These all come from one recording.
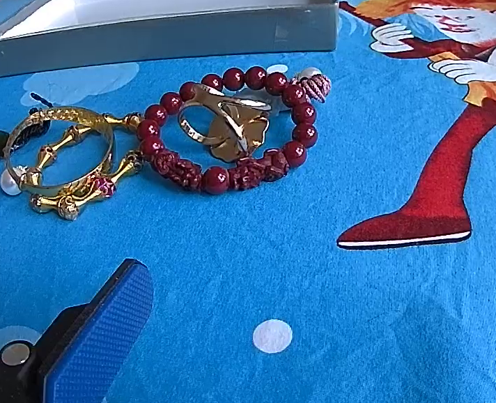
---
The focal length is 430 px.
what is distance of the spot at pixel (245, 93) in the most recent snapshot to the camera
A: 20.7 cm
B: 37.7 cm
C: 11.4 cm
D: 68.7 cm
A: 20.7 cm
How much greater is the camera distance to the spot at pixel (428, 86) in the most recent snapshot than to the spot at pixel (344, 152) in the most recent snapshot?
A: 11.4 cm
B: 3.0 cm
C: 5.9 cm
B: 3.0 cm
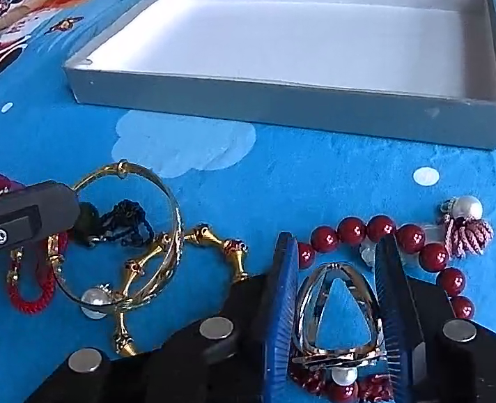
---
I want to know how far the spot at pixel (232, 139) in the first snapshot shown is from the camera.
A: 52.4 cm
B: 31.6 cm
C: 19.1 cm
C: 19.1 cm
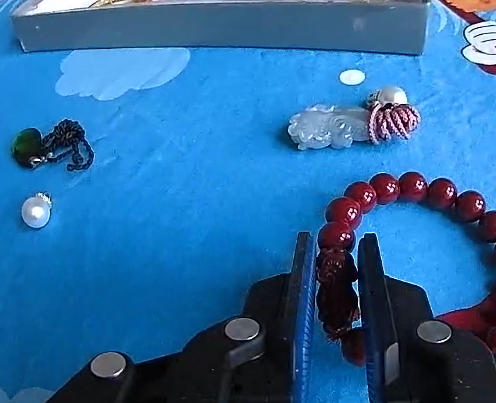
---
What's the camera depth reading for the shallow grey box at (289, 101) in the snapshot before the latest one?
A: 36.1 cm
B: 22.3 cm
B: 22.3 cm
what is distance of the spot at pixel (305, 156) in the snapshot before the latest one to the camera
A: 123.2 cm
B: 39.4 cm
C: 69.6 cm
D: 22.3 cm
D: 22.3 cm
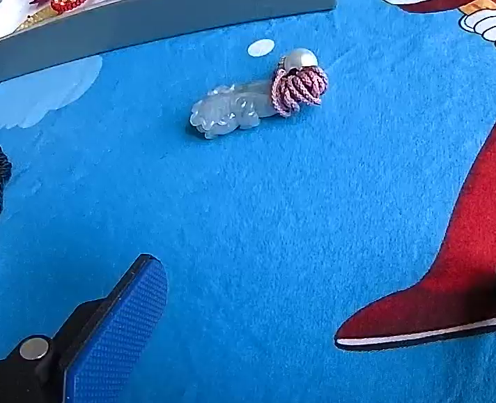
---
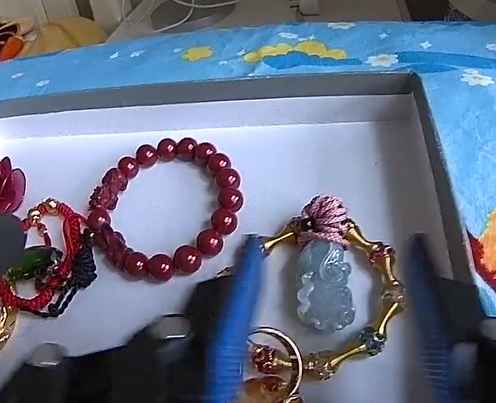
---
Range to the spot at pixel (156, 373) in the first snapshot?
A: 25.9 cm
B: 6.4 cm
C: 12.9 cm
C: 12.9 cm
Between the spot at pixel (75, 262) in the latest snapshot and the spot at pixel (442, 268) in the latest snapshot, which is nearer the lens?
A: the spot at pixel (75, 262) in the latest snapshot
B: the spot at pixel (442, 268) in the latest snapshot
B: the spot at pixel (442, 268) in the latest snapshot
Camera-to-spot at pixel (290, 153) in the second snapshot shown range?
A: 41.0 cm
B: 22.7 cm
B: 22.7 cm
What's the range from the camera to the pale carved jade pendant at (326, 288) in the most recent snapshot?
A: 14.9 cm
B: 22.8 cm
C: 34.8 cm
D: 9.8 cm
A: 14.9 cm
